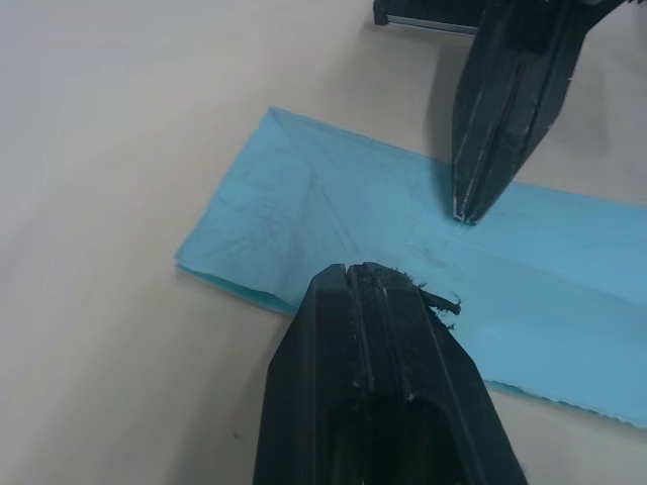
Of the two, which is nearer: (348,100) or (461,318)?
(461,318)

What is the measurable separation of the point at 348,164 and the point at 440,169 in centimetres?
2.9

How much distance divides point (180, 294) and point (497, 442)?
0.07 metres

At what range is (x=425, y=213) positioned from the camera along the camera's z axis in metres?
0.12

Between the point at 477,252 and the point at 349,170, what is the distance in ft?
0.14

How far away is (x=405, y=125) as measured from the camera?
0.445ft

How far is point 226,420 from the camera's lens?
0.08 meters

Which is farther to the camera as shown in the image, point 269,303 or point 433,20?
point 433,20

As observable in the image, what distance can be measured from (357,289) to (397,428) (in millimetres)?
25

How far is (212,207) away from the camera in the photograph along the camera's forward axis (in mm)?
110

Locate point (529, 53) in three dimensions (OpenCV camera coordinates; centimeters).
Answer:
(5.8, -5.3, 11.1)

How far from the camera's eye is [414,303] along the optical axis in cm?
7.1

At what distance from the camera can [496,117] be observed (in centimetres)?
11.0

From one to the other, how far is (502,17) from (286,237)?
89 mm

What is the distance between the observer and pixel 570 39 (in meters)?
0.11

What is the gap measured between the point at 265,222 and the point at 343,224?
2.1 centimetres

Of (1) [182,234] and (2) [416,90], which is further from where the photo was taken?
(2) [416,90]

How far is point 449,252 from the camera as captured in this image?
111 millimetres

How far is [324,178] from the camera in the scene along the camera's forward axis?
0.12 metres

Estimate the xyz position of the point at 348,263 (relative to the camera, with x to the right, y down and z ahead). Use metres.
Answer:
(0.006, 0.005, 0.102)

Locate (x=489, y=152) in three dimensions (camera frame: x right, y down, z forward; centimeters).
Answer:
(4.5, -2.5, 10.8)
